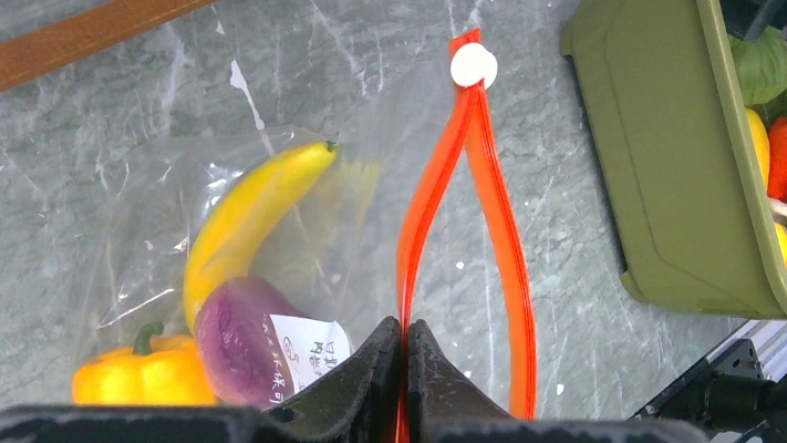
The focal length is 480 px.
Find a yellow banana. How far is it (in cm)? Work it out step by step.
Position in the image: (244, 218)
Opposite edges: (218, 203), (263, 238)
Size in the image = √((263 - 218)² + (238 - 203)²) = 57 px
Real size ≈ 3.3 cm
Distance from the camera = focal length · real size / size in the image = 480 · 3.3 / 57 = 27.8 cm
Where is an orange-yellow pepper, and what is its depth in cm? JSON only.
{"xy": [149, 373], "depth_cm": 25.0}
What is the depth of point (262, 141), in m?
0.351
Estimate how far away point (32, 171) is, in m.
0.287
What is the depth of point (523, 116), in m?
0.466
